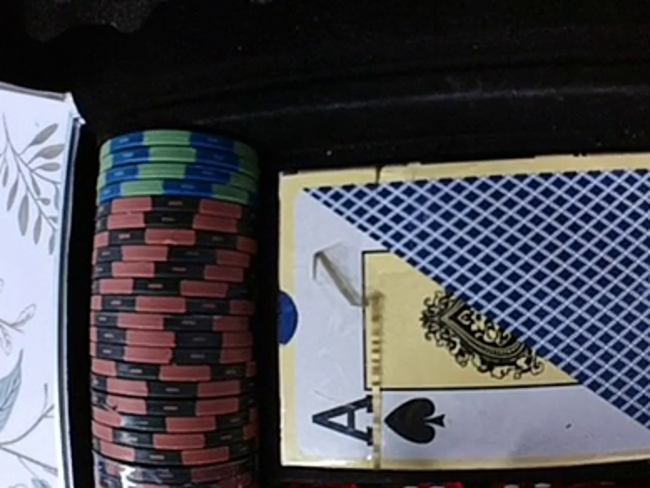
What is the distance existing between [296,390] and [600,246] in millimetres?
70

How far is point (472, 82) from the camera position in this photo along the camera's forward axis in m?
0.103

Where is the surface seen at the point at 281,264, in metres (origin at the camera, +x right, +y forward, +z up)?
(-0.009, 0.125, -0.005)

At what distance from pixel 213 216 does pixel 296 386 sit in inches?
1.57

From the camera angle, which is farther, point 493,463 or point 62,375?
point 62,375

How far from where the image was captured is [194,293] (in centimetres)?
11.4

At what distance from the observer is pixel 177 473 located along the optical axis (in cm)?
10.8

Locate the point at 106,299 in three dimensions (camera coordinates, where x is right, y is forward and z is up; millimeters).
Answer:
(-46, 114, -12)

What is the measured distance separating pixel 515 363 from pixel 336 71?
0.069m

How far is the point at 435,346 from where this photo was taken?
112 mm

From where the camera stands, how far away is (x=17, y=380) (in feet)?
0.566

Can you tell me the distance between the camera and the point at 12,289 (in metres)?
0.178

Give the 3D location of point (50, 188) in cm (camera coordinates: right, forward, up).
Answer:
(-9.3, 17.8, 1.9)

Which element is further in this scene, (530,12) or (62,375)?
(62,375)

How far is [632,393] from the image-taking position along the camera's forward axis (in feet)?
0.325

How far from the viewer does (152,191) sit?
115 millimetres

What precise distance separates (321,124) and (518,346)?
0.060m

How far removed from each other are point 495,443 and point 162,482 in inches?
2.67

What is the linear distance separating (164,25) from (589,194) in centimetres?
10.0

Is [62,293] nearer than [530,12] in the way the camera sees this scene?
No

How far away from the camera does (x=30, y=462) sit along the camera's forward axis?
16.7 cm
